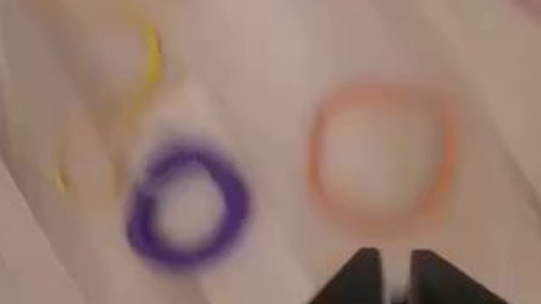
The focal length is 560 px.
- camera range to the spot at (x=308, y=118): 22 cm
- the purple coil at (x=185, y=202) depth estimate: 24 cm
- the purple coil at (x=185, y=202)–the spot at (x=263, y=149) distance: 4 cm
